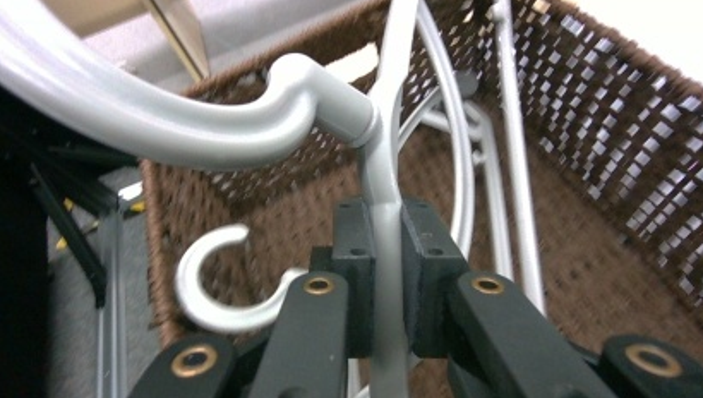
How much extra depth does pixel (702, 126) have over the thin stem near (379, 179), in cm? 7.0 cm
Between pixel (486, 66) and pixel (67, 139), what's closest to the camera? pixel (486, 66)
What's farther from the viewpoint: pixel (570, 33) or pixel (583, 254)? pixel (583, 254)
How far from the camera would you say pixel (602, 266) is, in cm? 23.8 cm
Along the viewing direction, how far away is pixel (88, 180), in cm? 111.7 cm
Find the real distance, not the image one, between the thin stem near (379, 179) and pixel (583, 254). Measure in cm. 21.3 cm
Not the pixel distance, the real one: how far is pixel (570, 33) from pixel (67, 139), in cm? 123.9 cm
